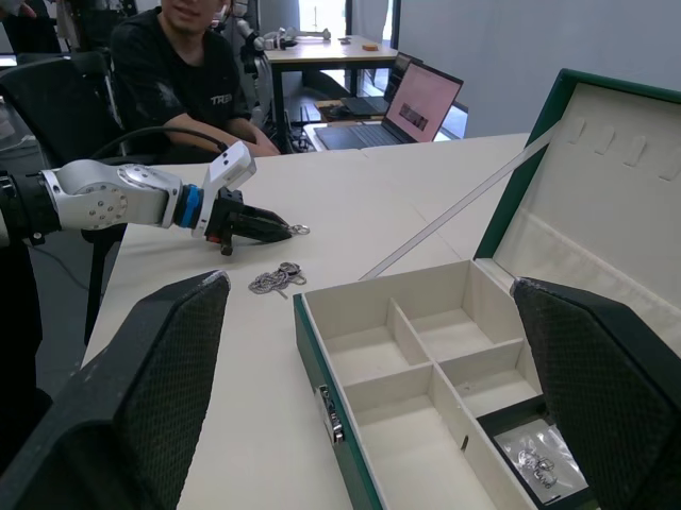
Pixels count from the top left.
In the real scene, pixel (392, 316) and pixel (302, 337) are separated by 0.08 metres, point to point.
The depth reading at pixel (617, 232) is 0.28 metres.
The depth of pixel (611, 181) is 0.29 metres.
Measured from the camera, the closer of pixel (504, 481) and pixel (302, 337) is pixel (504, 481).
